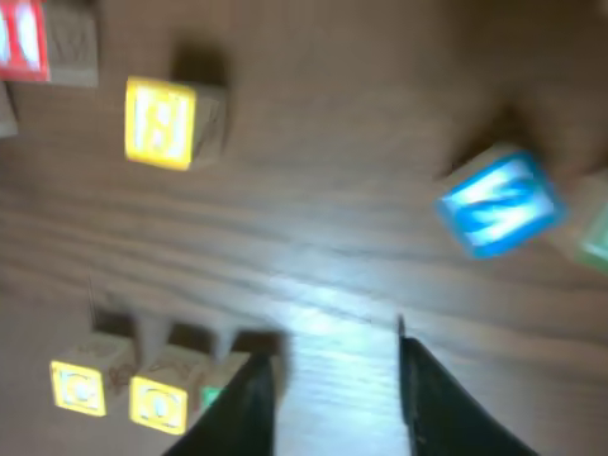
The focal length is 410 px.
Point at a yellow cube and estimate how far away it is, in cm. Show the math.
Pixel: (166, 386)
Opposite edges: (134, 377), (198, 396)
Span in pixels = sqrt((198 - 134)^2 + (396 - 377)^2) = 67 px
Actual span ≈ 3.4 cm
Distance = focal length * actual span / span in pixels = 410 * 3.4 / 67 = 20.8 cm
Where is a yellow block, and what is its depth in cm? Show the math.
Pixel: (160, 101)
Opposite edges: (156, 165), (162, 81)
Span in pixels = sqrt((162 - 156)^2 + (165 - 81)^2) = 84 px
Actual span ≈ 3.3 cm
Distance = focal length * actual span / span in pixels = 410 * 3.3 / 84 = 16.1 cm
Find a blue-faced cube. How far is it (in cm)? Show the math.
Pixel: (500, 207)
Opposite edges: (472, 163), (522, 242)
Span in pixels = sqrt((522 - 472)^2 + (242 - 163)^2) = 93 px
Actual span ≈ 3.3 cm
Distance = focal length * actual span / span in pixels = 410 * 3.3 / 93 = 14.5 cm
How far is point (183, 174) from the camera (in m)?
0.200
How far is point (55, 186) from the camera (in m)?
0.218
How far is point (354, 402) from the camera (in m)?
0.220
